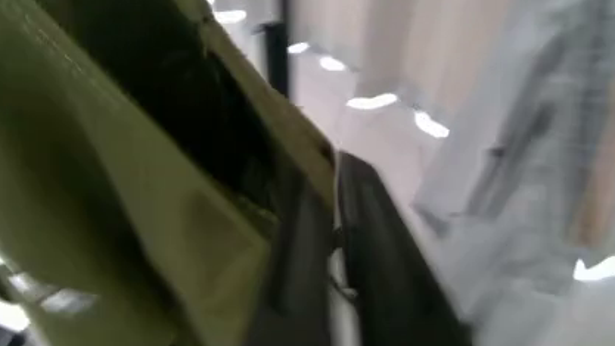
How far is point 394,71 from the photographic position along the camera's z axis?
1.497 metres

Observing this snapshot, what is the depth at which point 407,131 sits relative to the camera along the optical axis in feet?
4.920

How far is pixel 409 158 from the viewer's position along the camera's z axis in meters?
1.450

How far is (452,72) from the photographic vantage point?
1.316 m

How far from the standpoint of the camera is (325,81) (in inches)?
64.28

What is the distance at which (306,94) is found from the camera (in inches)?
63.52

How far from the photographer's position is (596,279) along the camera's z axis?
1.210 meters

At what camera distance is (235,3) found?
174.6 cm

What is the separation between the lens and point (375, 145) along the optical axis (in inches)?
58.52
